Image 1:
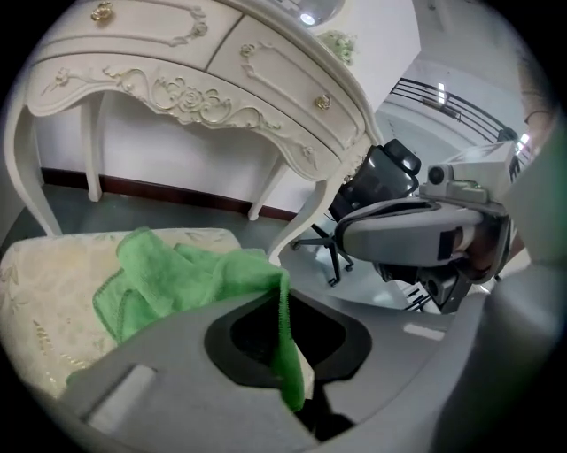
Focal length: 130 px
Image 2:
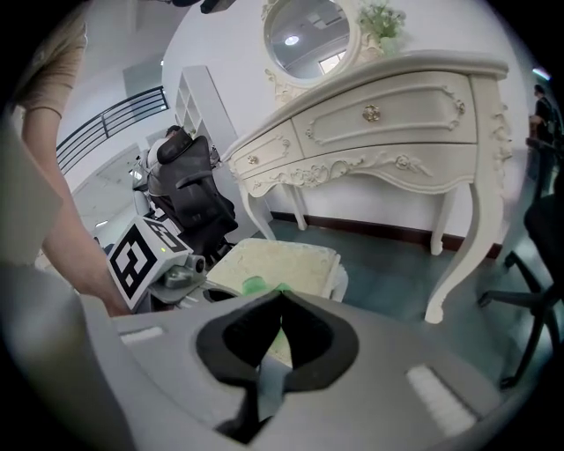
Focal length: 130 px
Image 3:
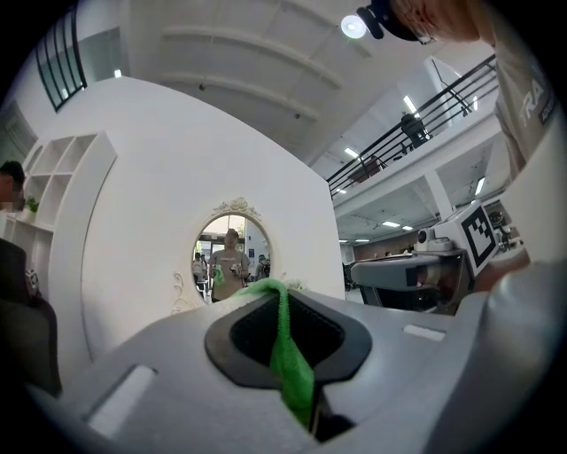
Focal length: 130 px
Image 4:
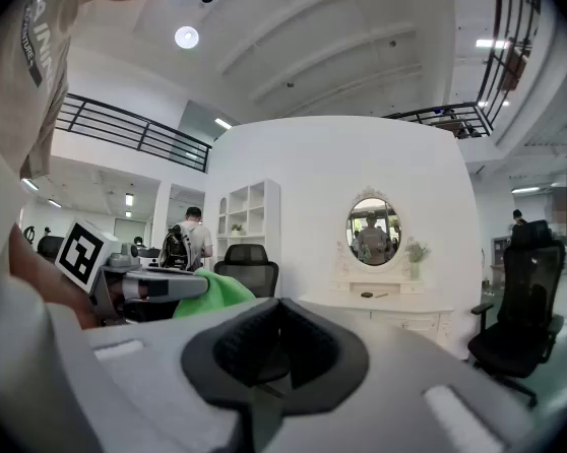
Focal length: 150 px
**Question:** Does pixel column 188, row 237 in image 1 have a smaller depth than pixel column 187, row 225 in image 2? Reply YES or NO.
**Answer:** YES

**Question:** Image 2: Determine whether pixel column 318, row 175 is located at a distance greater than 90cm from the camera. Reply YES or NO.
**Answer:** NO

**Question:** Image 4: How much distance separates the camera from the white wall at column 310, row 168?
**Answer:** 160cm

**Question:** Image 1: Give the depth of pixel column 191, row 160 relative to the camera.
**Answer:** 55cm

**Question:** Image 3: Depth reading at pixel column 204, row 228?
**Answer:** 71cm

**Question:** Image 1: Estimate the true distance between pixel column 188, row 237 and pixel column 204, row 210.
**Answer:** 70cm

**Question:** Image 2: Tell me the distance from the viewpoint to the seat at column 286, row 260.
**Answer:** 31cm

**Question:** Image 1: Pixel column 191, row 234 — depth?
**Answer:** 15cm

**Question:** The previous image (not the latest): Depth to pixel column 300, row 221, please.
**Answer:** 105cm

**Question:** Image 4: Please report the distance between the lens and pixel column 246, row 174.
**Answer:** 228cm

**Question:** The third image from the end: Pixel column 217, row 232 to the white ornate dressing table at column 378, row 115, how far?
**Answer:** 77cm

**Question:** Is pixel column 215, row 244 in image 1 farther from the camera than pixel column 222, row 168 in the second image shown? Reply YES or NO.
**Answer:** NO

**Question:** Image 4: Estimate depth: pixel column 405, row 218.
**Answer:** 103cm

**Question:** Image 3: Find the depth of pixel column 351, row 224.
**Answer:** 442cm

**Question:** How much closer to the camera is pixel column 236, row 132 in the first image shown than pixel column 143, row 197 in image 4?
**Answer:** 232cm

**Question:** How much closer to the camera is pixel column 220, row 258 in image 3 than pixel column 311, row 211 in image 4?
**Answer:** 83cm

